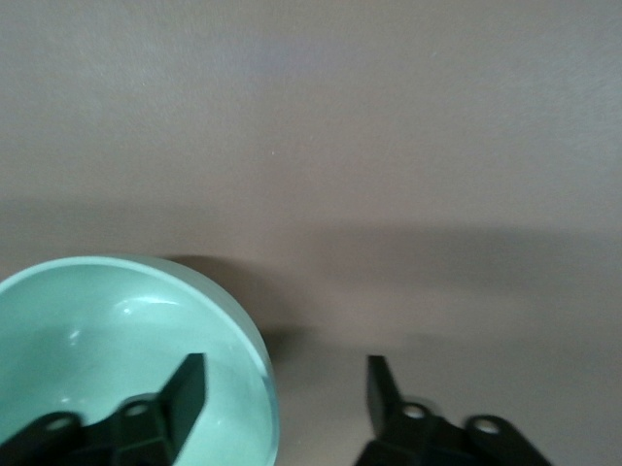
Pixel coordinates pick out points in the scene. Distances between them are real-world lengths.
### Any idea how far the spot at pixel (114, 395) is from the spot at pixel (351, 268)? No need to be exact.
about 14 centimeters

### Give me the range from the camera to the spot at pixel (421, 269). No need to be exact.
about 19 centimeters

### How far away from the viewer does the spot at pixel (114, 395) sit? No need to be exact.
about 20 centimeters

### Where along the depth axis is the spot at pixel (567, 330), counting from the camera? No need to be exact.
about 20 centimeters

